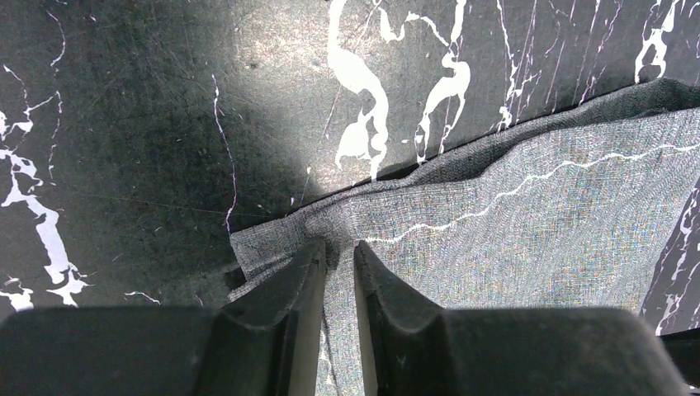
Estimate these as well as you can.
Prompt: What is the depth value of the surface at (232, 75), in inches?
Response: ~4.8 in

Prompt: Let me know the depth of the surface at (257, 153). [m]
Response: ~0.134 m

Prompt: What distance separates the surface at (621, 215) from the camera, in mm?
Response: ~198 mm

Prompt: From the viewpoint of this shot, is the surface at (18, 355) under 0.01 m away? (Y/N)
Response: N

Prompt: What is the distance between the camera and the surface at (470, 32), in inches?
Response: ~5.7 in

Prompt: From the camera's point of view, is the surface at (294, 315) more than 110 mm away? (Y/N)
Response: N

